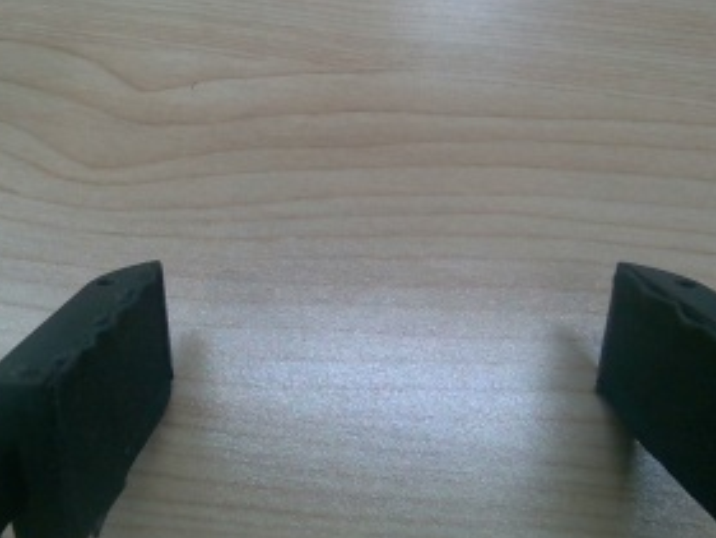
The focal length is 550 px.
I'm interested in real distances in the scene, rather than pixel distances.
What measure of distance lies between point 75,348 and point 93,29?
0.116 m

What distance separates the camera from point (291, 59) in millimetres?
142

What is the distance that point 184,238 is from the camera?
117mm

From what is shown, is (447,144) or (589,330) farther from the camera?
(447,144)

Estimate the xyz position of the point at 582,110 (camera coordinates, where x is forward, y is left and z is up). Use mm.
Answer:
(137, -55, 39)

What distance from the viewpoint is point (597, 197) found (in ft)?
0.412

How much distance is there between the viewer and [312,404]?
102 mm

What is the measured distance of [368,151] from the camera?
0.129 m

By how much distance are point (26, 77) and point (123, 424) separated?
10.8 cm

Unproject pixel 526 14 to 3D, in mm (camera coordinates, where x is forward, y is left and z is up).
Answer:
(153, -46, 70)

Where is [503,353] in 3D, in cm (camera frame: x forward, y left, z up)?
(10.8, -2.8, -1.6)

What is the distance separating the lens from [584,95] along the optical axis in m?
0.140

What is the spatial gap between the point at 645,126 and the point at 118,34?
5.41 inches

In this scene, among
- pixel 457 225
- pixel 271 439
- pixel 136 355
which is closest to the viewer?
pixel 136 355

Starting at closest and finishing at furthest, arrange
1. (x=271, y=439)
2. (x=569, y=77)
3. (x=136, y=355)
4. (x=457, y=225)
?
(x=136, y=355) < (x=271, y=439) < (x=457, y=225) < (x=569, y=77)

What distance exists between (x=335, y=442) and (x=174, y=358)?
1.35 inches

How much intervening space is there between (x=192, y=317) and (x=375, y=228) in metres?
0.042

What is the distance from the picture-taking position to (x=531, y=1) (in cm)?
15.6

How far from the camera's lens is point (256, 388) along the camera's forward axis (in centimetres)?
10.3

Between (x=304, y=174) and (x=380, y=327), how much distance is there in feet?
0.132

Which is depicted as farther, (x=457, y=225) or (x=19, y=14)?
(x=19, y=14)

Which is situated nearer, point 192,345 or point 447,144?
point 192,345

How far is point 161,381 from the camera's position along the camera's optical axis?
9.6cm
